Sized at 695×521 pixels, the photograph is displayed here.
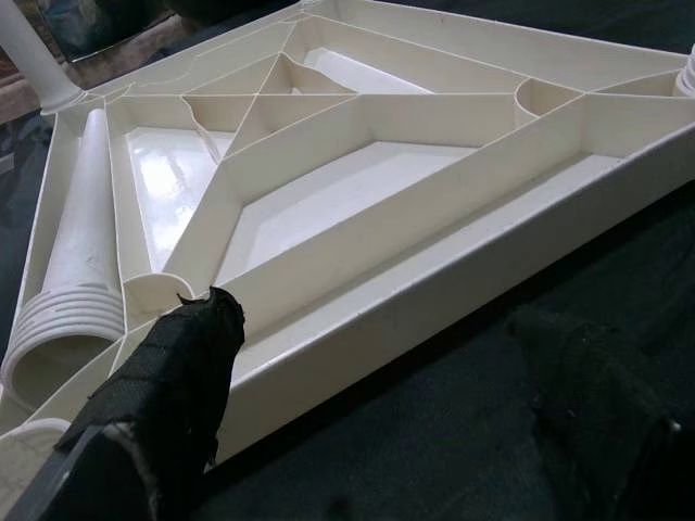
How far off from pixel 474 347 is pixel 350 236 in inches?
2.43

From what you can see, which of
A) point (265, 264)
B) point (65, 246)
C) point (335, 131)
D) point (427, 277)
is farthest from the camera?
point (335, 131)

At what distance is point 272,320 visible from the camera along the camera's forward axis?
17.9 centimetres

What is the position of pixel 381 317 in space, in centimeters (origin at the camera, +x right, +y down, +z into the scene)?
(0.9, 1.7, 13.3)

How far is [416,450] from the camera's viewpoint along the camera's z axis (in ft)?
0.449

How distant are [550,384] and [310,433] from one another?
0.086 m

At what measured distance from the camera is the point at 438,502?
0.409 feet

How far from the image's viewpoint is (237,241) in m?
0.230

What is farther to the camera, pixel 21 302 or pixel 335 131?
pixel 335 131

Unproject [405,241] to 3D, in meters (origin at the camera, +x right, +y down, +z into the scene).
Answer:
(0.023, -0.008, 0.189)

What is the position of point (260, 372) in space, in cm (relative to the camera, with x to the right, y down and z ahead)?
(-2.5, 3.1, 12.3)

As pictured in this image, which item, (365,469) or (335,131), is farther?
(335,131)

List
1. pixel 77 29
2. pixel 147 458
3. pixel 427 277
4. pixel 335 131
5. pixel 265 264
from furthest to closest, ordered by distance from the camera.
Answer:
pixel 77 29 → pixel 335 131 → pixel 265 264 → pixel 427 277 → pixel 147 458

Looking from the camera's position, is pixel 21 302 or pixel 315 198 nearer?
pixel 21 302

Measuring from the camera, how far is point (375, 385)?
0.502 feet

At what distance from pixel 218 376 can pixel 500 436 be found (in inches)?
3.48

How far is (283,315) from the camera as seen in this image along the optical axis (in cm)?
18.0

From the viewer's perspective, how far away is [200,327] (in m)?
0.082

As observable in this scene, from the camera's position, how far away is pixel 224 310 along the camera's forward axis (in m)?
0.094

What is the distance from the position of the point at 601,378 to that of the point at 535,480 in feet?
0.209

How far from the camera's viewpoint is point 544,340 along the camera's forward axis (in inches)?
3.49

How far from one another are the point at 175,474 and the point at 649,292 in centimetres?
15.1

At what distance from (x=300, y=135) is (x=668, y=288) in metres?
0.185
